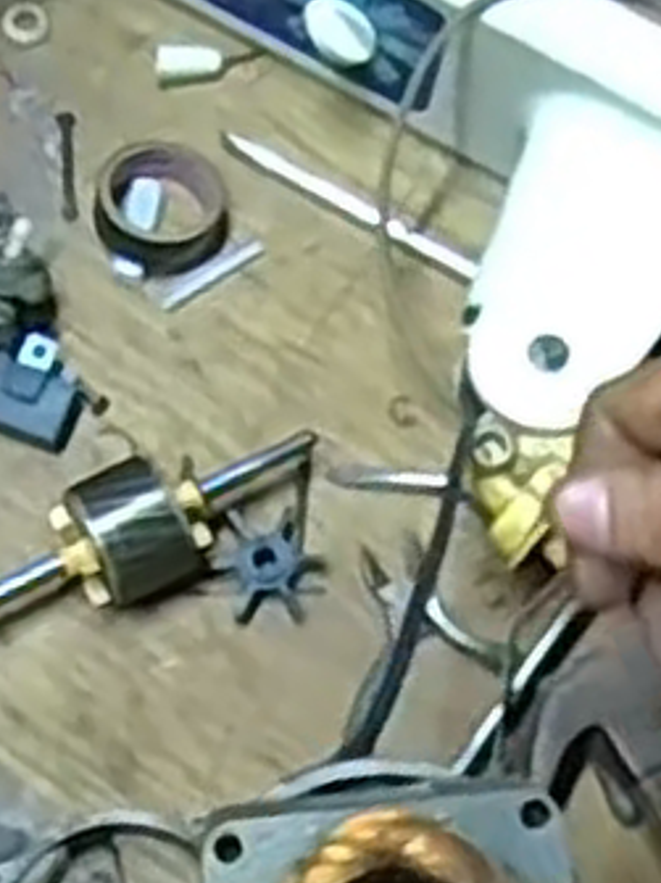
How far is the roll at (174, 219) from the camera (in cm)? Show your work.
Edges: (92, 209), (229, 209)
Actual size ≈ 5.0 cm
Apparent size = 229 - 92 = 137 px
Focal length ≈ 1790 px
Distance = focal length · actual size / apparent size = 1790 · 5.0 / 137 = 65.3 cm
